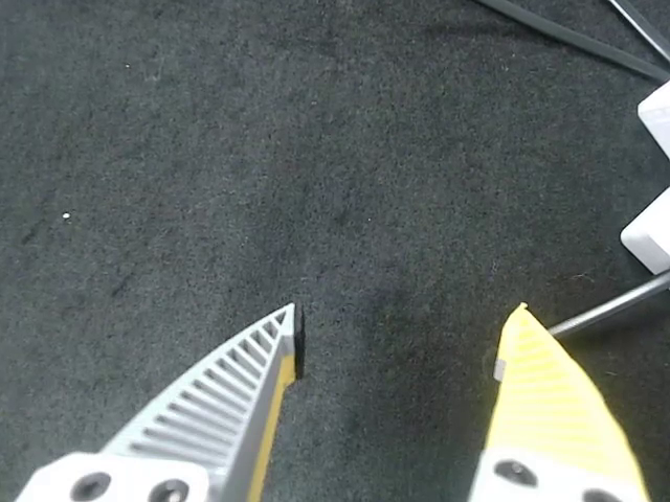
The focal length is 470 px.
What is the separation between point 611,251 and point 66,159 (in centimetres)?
20.1

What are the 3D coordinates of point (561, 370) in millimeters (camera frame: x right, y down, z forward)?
(49, 26, 99)

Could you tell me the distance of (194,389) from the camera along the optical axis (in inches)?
3.67

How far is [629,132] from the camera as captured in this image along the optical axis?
0.172 m

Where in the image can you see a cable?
[611, 306]

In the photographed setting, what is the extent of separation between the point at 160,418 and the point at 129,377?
0.297ft

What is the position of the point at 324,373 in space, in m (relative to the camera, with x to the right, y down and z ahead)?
(0.000, 0.044, 0.164)

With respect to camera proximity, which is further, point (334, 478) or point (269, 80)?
point (269, 80)

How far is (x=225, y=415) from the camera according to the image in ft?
0.287

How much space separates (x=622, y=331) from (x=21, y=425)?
210 mm

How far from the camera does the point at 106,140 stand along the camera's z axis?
0.596ft

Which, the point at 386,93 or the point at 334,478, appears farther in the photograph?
the point at 386,93

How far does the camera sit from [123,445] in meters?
0.080

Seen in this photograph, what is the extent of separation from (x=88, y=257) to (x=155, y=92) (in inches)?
2.65

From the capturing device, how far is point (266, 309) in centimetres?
16.9

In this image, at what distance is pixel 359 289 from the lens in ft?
0.552

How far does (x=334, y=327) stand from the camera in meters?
0.167
